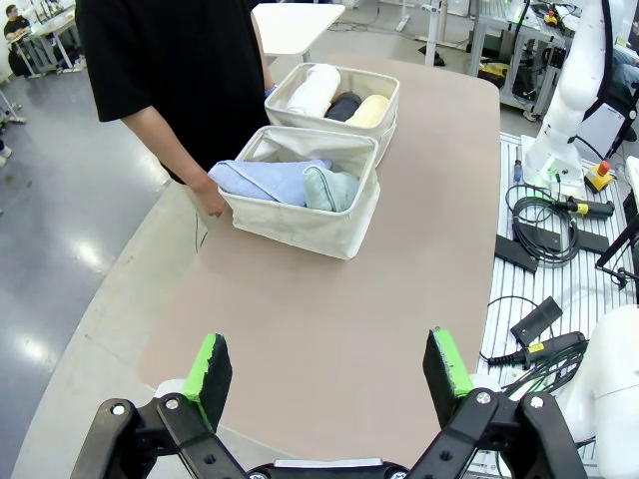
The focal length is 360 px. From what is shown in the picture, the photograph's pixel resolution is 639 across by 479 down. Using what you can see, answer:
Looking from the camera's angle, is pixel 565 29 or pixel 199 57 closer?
pixel 199 57

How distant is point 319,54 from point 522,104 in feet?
5.869

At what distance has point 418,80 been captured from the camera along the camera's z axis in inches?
41.31

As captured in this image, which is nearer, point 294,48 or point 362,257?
point 362,257

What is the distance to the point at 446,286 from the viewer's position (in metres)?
0.664

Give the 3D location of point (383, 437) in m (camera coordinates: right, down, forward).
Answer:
(0.107, 0.315, 0.525)

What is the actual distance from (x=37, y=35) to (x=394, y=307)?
502.5cm

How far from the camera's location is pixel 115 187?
219.9 centimetres

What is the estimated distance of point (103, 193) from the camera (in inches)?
85.73

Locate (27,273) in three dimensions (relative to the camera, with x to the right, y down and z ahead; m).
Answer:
(-1.929, 0.200, 1.846)

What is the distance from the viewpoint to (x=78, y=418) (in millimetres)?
1340

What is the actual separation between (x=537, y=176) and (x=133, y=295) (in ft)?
6.144

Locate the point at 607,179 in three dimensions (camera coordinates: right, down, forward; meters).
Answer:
(0.936, -0.209, 0.891)

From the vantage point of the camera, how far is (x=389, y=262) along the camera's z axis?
70.2 cm

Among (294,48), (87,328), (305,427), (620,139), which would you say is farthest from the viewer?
(620,139)

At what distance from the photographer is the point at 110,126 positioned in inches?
103.59

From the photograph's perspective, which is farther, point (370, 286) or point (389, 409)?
point (370, 286)

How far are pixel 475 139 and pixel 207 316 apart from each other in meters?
0.794

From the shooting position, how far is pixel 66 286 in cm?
177.6

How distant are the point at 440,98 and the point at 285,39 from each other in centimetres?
70.4

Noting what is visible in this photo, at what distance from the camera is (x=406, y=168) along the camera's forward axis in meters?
0.835

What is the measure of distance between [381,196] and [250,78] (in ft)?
1.390

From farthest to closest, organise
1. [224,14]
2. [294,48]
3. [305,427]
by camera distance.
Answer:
[294,48]
[224,14]
[305,427]
